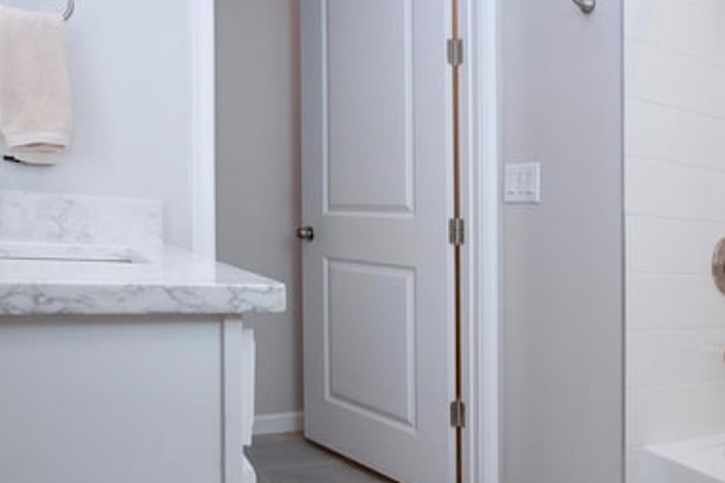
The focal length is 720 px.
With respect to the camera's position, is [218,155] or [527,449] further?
[218,155]

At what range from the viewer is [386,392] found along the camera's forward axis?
8.09ft

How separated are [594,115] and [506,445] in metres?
0.97

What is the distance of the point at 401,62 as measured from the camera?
2414 millimetres

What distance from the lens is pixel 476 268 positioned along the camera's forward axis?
83.1 inches

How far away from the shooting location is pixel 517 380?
79.3 inches

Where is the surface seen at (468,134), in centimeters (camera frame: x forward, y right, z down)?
(214, 31, -31)

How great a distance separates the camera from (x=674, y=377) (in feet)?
5.59

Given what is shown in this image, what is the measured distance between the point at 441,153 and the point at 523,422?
0.84 meters

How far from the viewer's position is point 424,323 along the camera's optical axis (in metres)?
2.29

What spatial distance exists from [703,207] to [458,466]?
1.03m

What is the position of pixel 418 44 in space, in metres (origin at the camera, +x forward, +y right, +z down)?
(2.34, 0.18, -0.62)

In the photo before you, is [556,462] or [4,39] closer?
[4,39]

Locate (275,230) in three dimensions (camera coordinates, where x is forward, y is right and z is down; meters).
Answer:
(3.19, -0.38, -0.05)

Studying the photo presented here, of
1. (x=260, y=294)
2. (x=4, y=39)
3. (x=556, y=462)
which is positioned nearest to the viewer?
(x=260, y=294)

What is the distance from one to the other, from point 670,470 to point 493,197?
89 cm

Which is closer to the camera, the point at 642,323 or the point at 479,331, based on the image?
the point at 642,323

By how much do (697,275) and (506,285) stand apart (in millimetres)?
517

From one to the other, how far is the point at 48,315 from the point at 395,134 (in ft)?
6.35

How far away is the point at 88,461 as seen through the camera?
1.91 feet

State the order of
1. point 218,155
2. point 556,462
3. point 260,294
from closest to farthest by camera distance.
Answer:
point 260,294 → point 556,462 → point 218,155

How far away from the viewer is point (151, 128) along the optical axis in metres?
1.78

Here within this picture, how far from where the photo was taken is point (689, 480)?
1.53 meters
